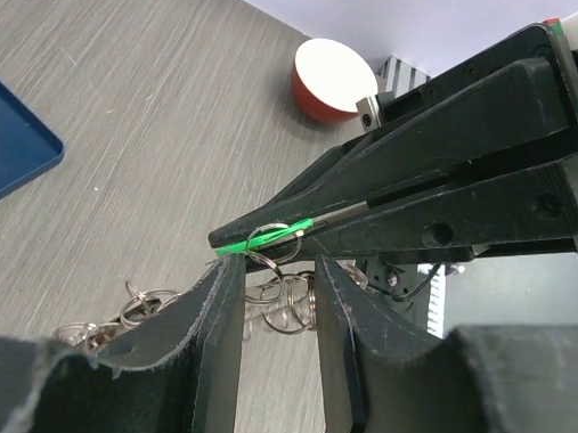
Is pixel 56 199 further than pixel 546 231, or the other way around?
pixel 56 199

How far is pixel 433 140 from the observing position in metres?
0.140

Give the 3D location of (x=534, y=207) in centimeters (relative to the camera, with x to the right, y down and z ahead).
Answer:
(7.0, -0.2, 12.8)

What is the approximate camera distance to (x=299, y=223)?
157 mm

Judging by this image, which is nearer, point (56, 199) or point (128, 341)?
point (128, 341)

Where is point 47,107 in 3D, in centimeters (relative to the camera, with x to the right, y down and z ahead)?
(-24.7, -11.1, 45.1)

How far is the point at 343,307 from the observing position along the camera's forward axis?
0.095m

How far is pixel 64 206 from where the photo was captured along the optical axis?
1.368 feet

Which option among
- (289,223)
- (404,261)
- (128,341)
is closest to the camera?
(128,341)

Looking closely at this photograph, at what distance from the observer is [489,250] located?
172 millimetres

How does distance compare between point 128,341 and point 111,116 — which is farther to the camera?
point 111,116

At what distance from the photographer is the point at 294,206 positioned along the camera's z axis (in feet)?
0.512

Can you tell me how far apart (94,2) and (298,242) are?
517mm

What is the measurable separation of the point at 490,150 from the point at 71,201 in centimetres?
39.4

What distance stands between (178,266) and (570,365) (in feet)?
1.398

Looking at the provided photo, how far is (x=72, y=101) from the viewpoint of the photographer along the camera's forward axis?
1.525 feet

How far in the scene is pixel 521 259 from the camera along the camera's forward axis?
2.116 feet

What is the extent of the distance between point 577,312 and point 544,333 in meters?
0.741

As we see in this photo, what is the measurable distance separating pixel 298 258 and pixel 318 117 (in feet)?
1.430

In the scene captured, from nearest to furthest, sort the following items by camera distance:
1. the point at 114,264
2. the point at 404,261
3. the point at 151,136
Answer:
the point at 404,261
the point at 114,264
the point at 151,136

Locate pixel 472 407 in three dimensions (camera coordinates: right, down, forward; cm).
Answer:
(1.4, 1.5, 3.5)

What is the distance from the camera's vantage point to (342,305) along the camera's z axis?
0.096m

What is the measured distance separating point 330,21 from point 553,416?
0.736 metres
